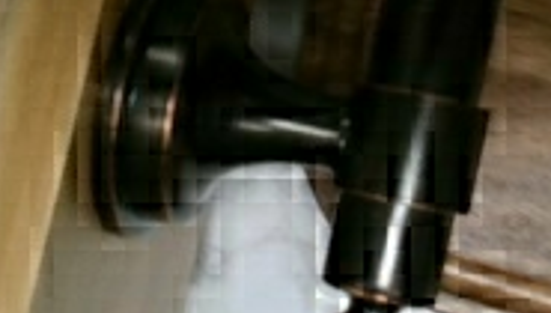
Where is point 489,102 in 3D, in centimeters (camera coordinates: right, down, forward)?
(5.4, -1.3, 22.7)

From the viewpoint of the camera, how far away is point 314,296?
25.0 cm

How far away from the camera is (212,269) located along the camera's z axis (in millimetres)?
255

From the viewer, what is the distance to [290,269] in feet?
0.825

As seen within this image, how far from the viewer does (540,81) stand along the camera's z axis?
225 mm

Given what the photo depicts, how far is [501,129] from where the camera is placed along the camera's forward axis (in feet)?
0.743

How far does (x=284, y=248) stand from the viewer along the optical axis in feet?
0.826

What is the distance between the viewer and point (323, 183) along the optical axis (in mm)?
246

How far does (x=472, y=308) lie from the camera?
0.743 ft

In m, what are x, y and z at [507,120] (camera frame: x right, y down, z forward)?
(0.058, -0.009, 0.226)

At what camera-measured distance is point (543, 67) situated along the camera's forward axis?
0.224 meters
